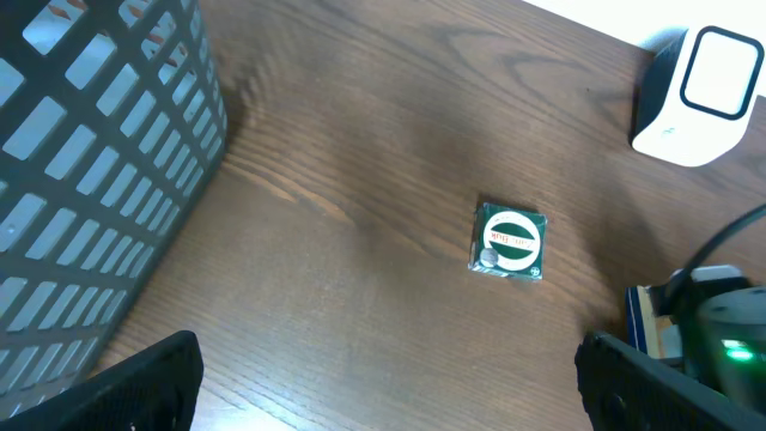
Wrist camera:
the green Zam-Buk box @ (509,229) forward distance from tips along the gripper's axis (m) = 0.254
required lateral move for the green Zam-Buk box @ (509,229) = right
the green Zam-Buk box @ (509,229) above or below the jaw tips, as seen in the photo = above
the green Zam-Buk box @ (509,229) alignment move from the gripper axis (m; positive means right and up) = [0.117, -0.100]
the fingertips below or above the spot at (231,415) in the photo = above
